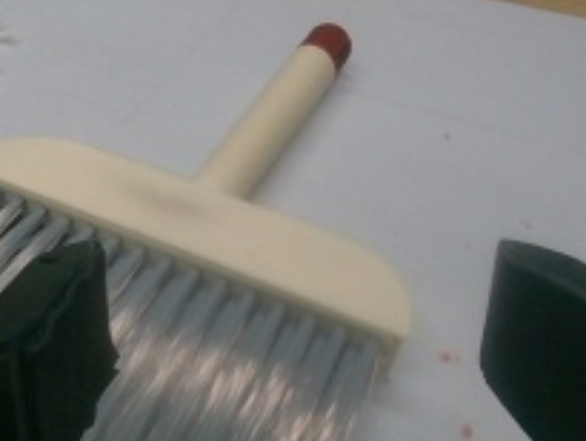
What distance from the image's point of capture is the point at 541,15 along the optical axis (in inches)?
16.05

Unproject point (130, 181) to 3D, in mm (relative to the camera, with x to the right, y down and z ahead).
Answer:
(-56, -13, 210)

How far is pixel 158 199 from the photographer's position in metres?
0.21

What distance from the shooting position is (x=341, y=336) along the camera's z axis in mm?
187

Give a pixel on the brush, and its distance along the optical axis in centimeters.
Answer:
[198,227], 20.0 centimeters

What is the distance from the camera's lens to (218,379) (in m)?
0.17

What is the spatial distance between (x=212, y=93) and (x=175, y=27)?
68mm

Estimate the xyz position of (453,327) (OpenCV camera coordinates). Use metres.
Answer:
(0.054, 0.036, 0.212)

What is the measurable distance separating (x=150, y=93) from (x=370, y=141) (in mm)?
105

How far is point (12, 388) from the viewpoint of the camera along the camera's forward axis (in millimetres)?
64

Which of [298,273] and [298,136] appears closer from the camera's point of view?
[298,273]

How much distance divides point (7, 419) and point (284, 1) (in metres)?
0.35

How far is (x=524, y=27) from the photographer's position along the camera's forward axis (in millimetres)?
391

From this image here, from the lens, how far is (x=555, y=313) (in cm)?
8.5

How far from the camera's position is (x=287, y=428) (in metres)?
0.17

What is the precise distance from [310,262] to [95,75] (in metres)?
0.17

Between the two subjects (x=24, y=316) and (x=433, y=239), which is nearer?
(x=24, y=316)

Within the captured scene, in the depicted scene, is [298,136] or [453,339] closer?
[453,339]
